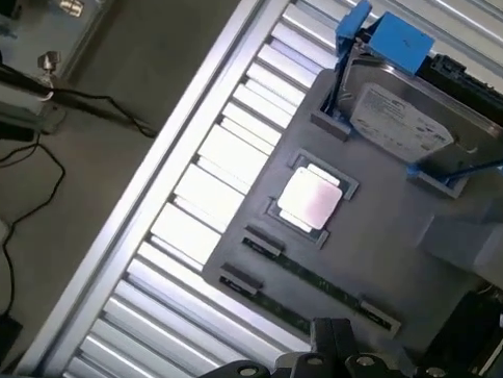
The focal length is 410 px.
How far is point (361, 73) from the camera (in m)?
0.214
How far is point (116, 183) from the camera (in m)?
1.230
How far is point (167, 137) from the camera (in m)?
0.353
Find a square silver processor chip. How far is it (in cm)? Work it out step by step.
Position in the image: (311, 197)
Opposite edges: (298, 219), (324, 172)
Apparent span = √((324 - 298)² + (219 - 172)²) = 54 px
Actual span ≈ 4.3 cm
Depth = focal length · actual span / apparent span = 410 · 4.3 / 54 = 32.6 cm
